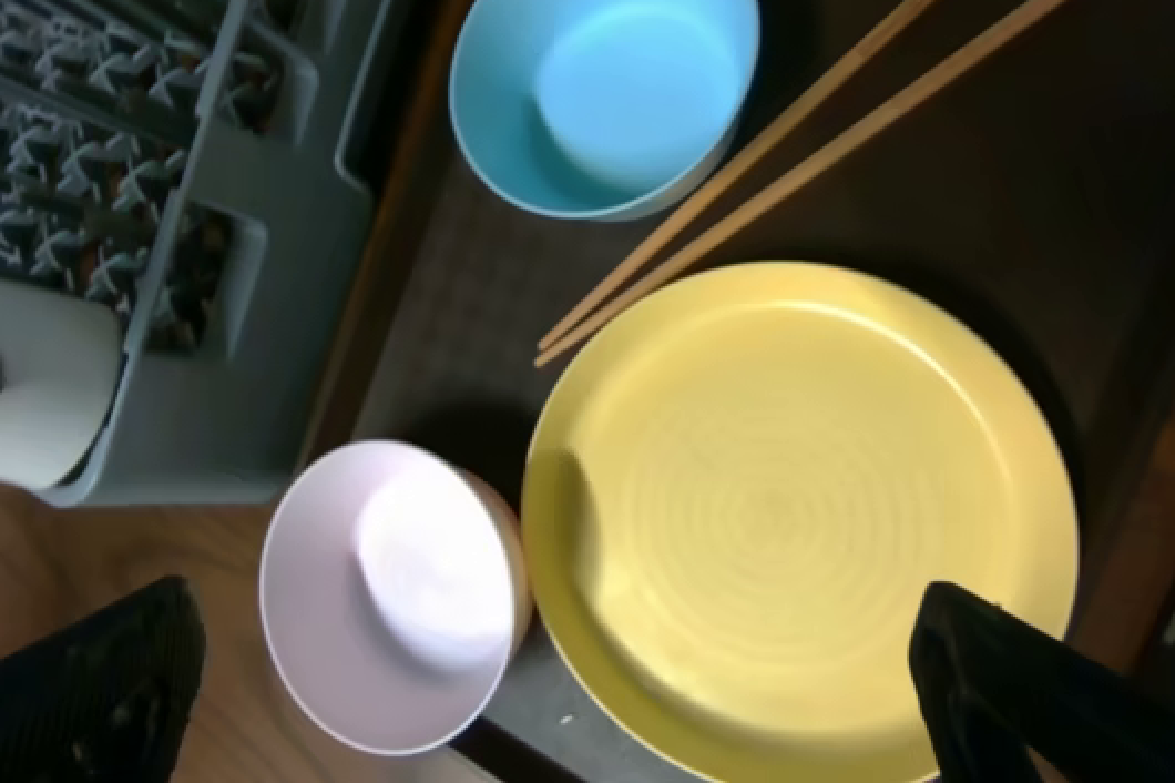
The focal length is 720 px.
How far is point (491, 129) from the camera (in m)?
0.295
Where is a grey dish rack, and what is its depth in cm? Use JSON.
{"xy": [231, 147], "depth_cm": 28.0}
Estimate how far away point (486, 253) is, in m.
0.327
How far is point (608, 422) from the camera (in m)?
0.294
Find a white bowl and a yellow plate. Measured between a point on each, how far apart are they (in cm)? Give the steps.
White bowl: pixel (393, 593), depth: about 32.8 cm
Yellow plate: pixel (799, 460), depth: about 26.7 cm
Gap in the image plane: about 17.7 cm
Depth gap = 32.8 - 26.7 = 6.1 cm
Straight-line distance = sqrt(gap in the image plane^2 + depth gap^2) = sqrt(17.7^2 + 6.1^2) = 18.7 cm
